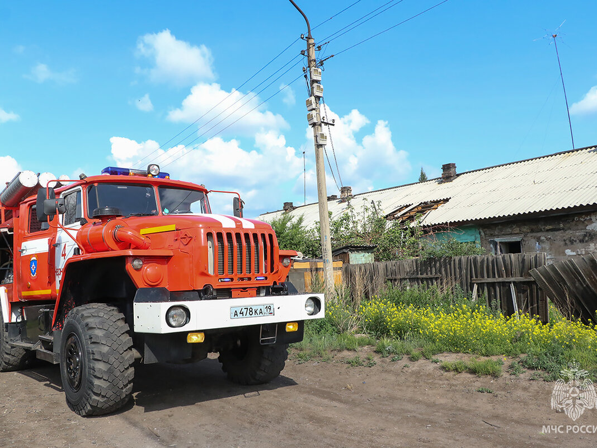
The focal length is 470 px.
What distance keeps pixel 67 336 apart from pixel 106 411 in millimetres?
970

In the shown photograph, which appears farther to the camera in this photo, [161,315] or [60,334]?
[60,334]

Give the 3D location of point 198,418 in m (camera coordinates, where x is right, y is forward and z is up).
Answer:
(-1.04, 4.92, -2.03)

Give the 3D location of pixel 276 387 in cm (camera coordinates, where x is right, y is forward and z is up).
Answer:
(-30, 623, -215)

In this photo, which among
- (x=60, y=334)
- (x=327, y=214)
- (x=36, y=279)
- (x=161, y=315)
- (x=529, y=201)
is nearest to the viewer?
(x=161, y=315)

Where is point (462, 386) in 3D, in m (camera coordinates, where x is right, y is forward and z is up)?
(2.06, 5.98, -2.04)

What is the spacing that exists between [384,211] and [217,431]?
1593 cm

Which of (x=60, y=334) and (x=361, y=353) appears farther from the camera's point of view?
(x=361, y=353)

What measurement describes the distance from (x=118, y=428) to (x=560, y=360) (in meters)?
5.28

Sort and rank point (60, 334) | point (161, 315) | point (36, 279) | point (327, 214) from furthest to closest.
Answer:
point (327, 214)
point (36, 279)
point (60, 334)
point (161, 315)

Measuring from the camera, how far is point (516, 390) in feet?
18.6

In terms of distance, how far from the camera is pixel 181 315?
459 centimetres

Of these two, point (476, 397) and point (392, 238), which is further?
point (392, 238)

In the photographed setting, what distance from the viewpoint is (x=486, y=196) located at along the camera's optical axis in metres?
16.9

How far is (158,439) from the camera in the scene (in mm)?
4287

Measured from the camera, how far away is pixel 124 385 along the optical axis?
480cm

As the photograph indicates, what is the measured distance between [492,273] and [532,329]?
7.47 ft

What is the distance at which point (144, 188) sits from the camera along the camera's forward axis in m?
6.29

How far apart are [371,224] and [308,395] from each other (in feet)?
38.0

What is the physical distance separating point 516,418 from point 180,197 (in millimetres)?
4851

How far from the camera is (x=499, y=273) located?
9194 millimetres

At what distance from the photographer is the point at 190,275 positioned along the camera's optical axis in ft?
16.3

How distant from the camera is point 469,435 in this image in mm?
4336
